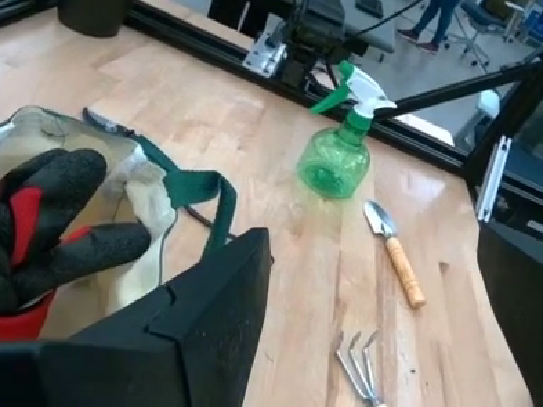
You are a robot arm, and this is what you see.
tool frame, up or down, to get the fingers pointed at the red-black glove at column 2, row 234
down
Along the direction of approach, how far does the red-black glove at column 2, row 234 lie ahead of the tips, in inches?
3.9 in
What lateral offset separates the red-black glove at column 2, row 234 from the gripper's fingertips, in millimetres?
left by 176 mm
